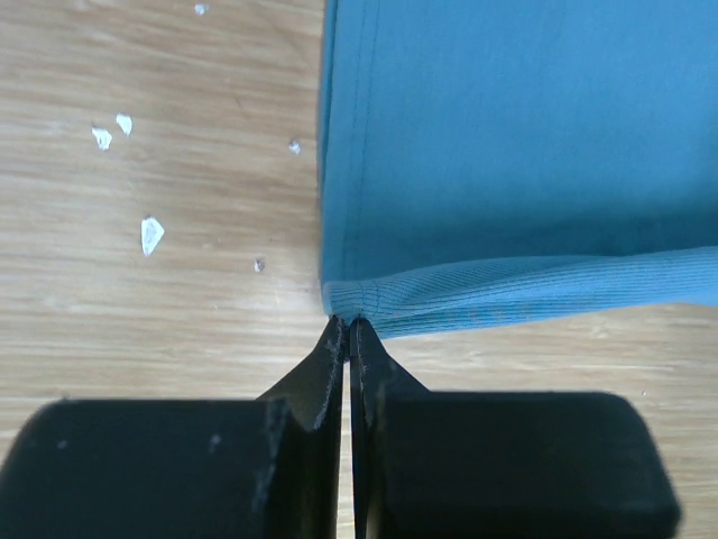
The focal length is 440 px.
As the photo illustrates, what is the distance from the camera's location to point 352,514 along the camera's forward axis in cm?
7.0

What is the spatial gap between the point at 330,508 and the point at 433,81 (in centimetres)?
16.9

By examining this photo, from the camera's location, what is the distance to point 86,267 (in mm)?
185

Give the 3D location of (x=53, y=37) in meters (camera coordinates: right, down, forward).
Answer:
(-0.109, -0.083, 0.155)

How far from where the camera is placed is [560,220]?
0.708 ft

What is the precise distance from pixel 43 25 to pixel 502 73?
176mm

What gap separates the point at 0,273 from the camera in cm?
18.0

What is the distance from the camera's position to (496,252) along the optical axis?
0.707ft

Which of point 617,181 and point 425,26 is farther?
point 617,181

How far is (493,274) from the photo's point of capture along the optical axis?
0.184 m

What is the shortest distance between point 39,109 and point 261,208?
0.088 metres

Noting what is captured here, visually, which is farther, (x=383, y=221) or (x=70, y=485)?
(x=383, y=221)

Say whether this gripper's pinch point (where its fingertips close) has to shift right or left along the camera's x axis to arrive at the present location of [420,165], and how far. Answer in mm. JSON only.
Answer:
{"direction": "right", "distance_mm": 30}

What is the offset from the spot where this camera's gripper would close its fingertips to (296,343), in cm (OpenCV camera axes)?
(-2.8, 1.7, 6.8)

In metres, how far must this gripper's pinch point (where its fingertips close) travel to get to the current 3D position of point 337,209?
0.065

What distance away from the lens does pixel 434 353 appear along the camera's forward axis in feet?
0.771

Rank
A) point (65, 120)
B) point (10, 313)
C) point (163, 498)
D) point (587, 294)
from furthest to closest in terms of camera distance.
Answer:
point (587, 294), point (10, 313), point (65, 120), point (163, 498)

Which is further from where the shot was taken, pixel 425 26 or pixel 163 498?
pixel 425 26

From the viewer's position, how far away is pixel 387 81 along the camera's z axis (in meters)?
0.181

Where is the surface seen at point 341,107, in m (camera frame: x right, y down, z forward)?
(-0.008, -0.068, 0.181)

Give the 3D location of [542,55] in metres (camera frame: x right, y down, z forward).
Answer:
(0.079, -0.093, 0.189)

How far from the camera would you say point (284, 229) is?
0.196 m

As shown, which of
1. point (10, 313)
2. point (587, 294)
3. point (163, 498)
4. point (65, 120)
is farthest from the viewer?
point (587, 294)

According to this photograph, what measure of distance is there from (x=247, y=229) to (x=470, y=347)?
0.132m

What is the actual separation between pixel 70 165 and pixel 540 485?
197 millimetres

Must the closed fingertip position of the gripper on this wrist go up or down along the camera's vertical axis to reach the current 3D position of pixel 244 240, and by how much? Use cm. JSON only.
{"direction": "up", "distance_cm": 3.2}

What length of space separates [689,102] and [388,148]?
15.0 centimetres
